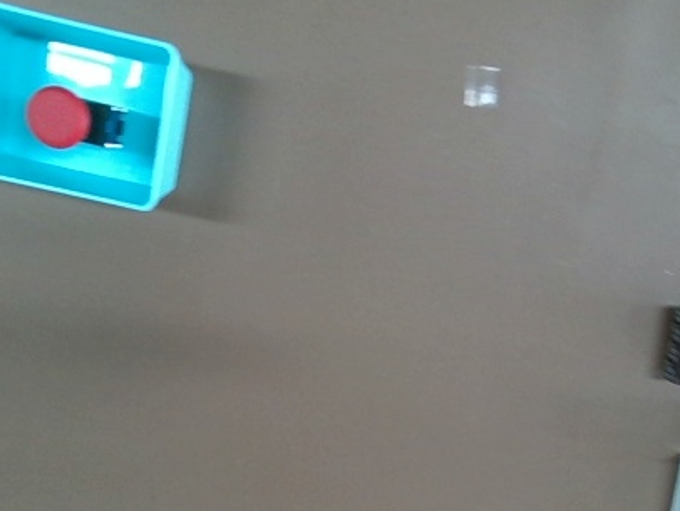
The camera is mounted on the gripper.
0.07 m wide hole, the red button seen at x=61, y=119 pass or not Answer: Yep.
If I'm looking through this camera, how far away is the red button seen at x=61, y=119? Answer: Maybe 16.2 in.
